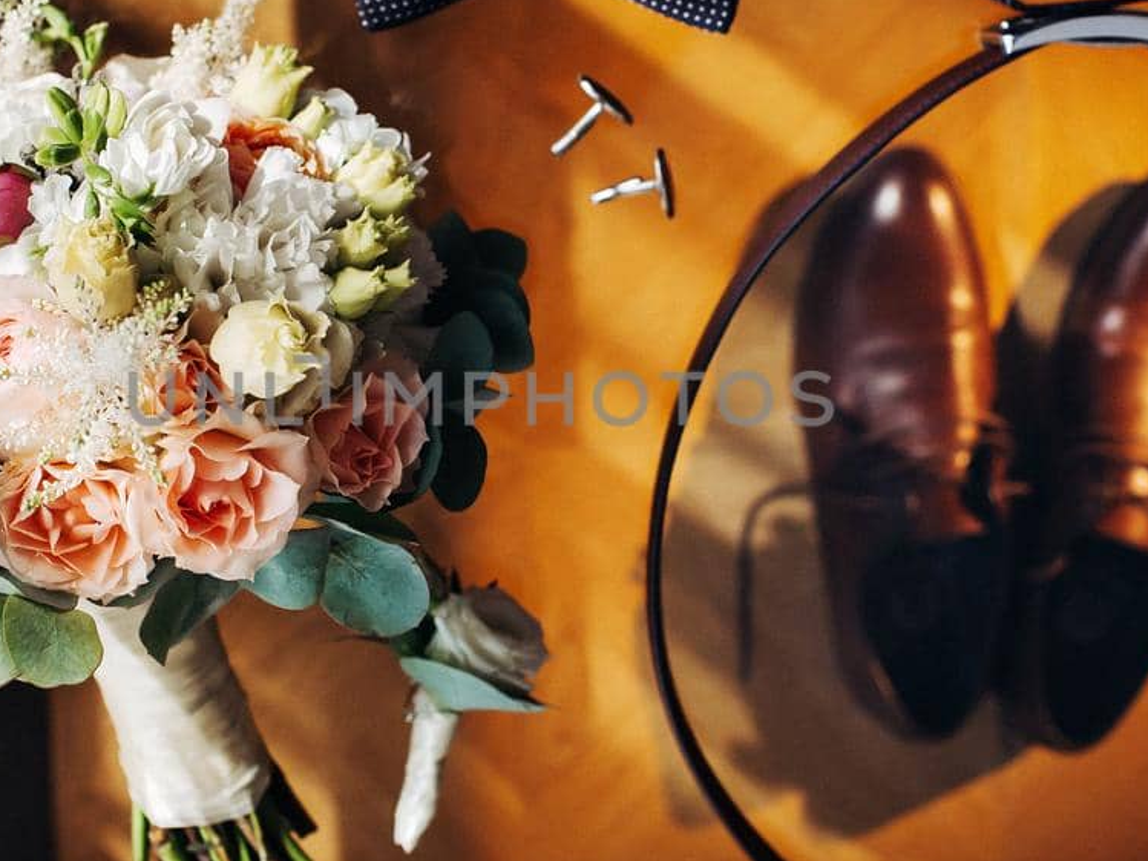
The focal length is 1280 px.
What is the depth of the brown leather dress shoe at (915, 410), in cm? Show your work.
Opposite edges: (882, 155), (923, 743)
Actual span across the line of sight ≈ 35.9 cm
Span in the image = sqrt((923 - 882)^2 + (743 - 155)^2) = 589 px
Distance from the camera = focal length * actual span / span in the image = 1280 * 35.9 / 589 = 78.0 cm
